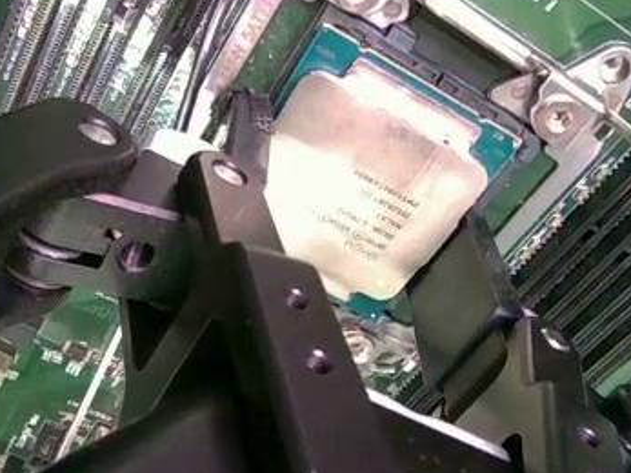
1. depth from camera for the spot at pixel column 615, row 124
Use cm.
around 14.2 centimetres
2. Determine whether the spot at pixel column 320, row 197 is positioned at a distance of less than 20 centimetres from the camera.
yes
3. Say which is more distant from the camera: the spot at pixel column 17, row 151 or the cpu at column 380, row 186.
the cpu at column 380, row 186
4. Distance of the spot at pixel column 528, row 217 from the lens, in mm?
around 158 millimetres
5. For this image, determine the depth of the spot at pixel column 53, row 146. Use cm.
around 9.9 centimetres
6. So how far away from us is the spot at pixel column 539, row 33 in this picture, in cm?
around 13.7 centimetres
